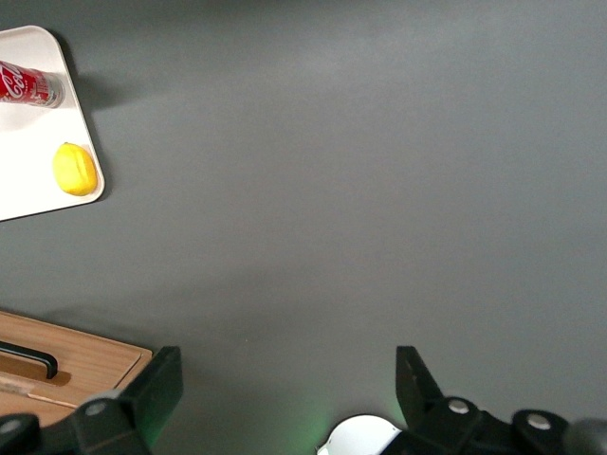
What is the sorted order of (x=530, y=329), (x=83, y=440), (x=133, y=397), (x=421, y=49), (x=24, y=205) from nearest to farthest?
(x=83, y=440) → (x=133, y=397) → (x=421, y=49) → (x=24, y=205) → (x=530, y=329)

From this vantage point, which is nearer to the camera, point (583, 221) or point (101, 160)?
point (101, 160)

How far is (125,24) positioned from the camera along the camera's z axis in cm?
55.6

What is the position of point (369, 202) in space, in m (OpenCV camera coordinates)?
(0.105, -0.044, 0.626)

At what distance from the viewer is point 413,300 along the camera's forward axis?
66.8 centimetres

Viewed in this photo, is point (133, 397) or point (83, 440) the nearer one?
point (83, 440)

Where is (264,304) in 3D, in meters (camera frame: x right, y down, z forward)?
(-0.079, 0.139, 0.663)

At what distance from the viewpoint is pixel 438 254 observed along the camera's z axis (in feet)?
2.130

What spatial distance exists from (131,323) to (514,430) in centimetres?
69.9

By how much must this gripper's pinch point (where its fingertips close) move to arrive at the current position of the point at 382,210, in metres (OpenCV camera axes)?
(0.138, -0.083, 0.475)

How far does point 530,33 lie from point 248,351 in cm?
71.9

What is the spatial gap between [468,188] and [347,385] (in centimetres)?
42.9

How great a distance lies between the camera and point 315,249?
0.642m

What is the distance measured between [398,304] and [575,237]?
1.103 feet

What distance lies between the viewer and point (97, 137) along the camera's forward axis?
592 mm

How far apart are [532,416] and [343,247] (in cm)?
55.3

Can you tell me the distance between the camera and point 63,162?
56.2 centimetres

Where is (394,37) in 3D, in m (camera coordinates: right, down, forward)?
(0.135, -0.299, 0.569)

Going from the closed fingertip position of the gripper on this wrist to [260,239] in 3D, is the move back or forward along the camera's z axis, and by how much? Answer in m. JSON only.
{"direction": "forward", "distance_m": 0.481}

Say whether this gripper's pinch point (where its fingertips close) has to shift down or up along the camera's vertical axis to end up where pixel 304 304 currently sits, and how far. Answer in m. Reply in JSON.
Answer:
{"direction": "down", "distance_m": 0.086}

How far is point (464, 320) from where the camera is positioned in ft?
2.226

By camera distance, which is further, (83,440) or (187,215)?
(187,215)

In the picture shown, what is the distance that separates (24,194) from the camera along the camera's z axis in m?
0.607

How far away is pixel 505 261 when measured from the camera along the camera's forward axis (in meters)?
0.655

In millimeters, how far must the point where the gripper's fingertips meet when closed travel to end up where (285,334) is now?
542

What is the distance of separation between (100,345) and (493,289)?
71.7 centimetres

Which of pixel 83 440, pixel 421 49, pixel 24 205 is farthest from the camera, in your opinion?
pixel 24 205
